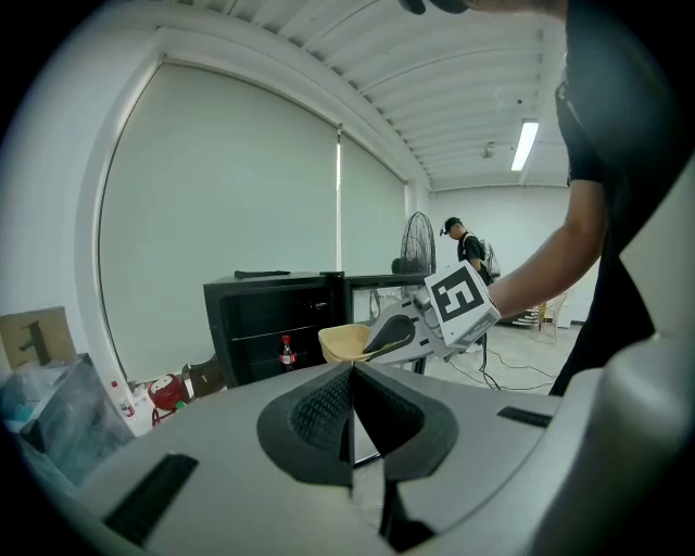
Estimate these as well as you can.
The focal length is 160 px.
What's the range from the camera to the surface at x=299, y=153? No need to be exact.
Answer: About 121 centimeters
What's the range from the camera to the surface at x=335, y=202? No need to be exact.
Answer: About 157 centimeters
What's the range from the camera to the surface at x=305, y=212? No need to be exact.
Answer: About 134 centimeters
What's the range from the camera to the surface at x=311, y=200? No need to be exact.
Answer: About 136 centimeters
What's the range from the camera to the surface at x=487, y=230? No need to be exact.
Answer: About 275 centimeters
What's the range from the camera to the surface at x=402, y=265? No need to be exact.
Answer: About 116 centimeters
